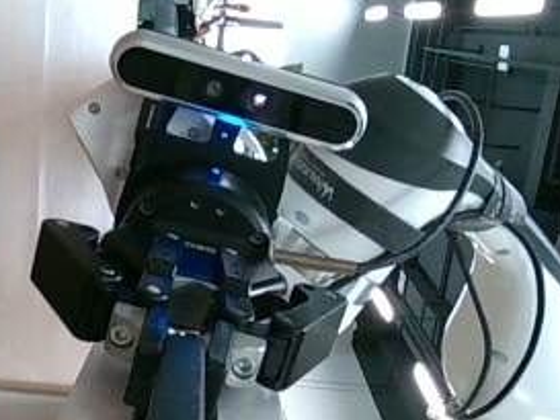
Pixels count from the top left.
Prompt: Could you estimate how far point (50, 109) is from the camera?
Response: 78.8 cm

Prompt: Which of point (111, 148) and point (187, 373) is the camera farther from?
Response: Point (111, 148)

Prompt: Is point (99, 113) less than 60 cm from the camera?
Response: Yes

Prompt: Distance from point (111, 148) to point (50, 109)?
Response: 47.0 cm

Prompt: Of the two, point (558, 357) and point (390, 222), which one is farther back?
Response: Point (558, 357)

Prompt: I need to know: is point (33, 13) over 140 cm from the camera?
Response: No

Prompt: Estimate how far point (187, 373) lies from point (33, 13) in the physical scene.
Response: 55.5 cm

